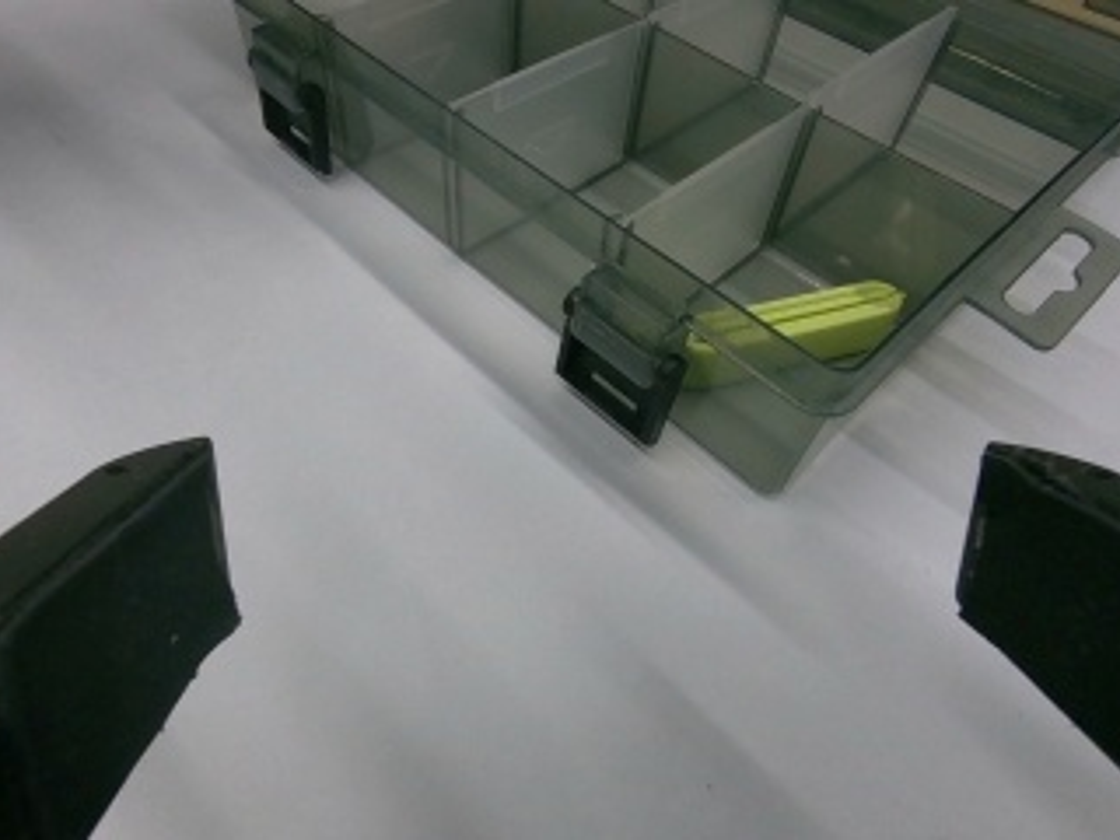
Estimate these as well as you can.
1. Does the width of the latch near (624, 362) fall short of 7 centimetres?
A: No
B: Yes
B
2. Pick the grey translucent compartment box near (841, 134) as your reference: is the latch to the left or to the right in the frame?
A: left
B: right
A
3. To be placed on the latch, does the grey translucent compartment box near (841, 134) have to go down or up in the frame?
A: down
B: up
A
